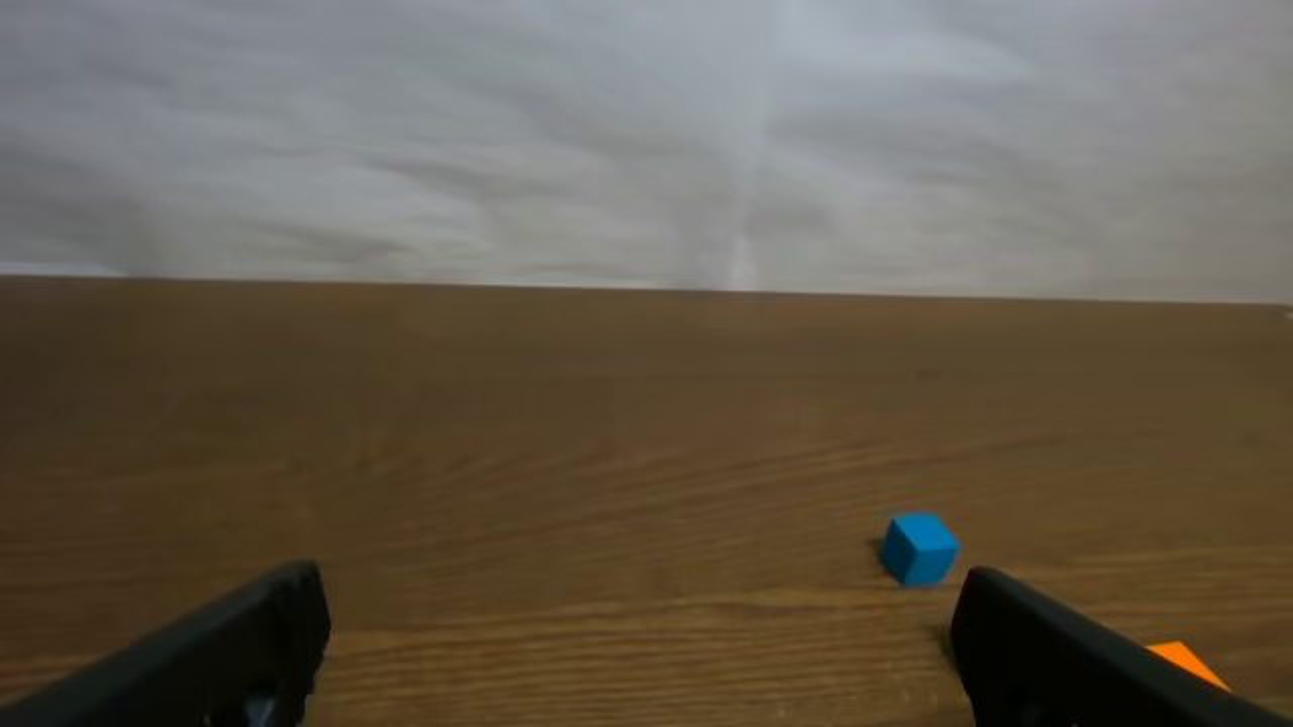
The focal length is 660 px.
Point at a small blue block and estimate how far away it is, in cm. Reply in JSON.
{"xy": [918, 554], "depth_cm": 33.9}
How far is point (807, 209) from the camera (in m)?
0.66
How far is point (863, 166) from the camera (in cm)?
64.5
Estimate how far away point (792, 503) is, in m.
0.40
